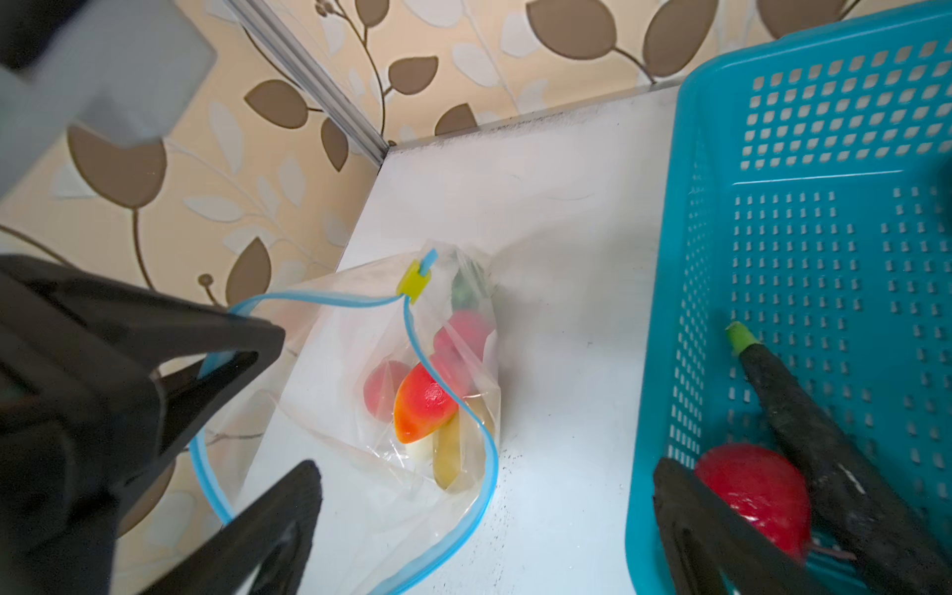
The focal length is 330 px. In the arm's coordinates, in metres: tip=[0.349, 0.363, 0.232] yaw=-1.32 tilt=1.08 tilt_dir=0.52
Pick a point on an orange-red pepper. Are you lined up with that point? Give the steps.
Orange-red pepper: at (425, 404)
Spot straight below the gripper: (610, 494)
Error right in the picture ≈ -0.122 m
Error up in the picture ≈ 0.060 m
Picture right, in the arm's axes = (cos(yaw), sin(yaw)) = (cos(-1.32), sin(-1.32)) = (0.248, -0.969)
Picture up, in the arm's axes = (-sin(yaw), cos(yaw)) = (0.969, 0.248)
Move = error right × picture right + error up × picture up = -0.122 × (0.248, -0.969) + 0.060 × (0.969, 0.248) = (0.028, 0.133) m
New position = tip + move = (0.349, 0.363) + (0.028, 0.133) = (0.377, 0.496) m
Length of the move = √(0.028² + 0.133²) = 0.136 m
Lined up (within 0.02 m)? 0.136 ≥ 0.02, so no
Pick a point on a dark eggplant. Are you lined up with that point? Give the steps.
Dark eggplant: at (803, 412)
Spot straight below the gripper: (610, 494)
Error right in the picture ≈ 0.132 m
Error up in the picture ≈ 0.039 m
Picture right, in the arm's axes = (cos(yaw), sin(yaw)) = (cos(-1.32), sin(-1.32)) = (0.248, -0.969)
Picture up, in the arm's axes = (-sin(yaw), cos(yaw)) = (0.969, 0.248)
Move = error right × picture right + error up × picture up = 0.132 × (0.248, -0.969) + 0.039 × (0.969, 0.248) = (0.071, -0.118) m
New position = tip + move = (0.349, 0.363) + (0.071, -0.118) = (0.420, 0.245) m
Length of the move = √(0.071² + (-0.118)²) = 0.138 m
Lined up (within 0.02 m)? 0.138 ≥ 0.02, so no
